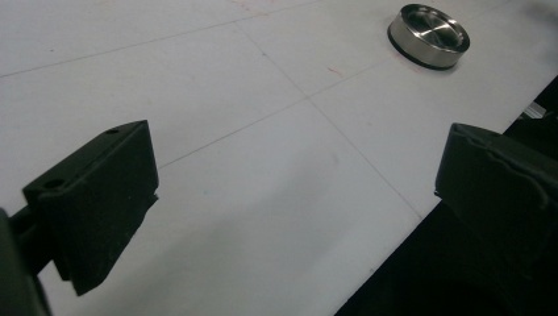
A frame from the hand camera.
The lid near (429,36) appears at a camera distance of 25.4 centimetres.
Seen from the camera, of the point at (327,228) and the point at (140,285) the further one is the point at (327,228).
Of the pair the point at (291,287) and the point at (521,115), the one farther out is the point at (521,115).
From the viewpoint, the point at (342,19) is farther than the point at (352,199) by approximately 10.6 centimetres.
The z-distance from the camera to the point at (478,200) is 7.2 centimetres.
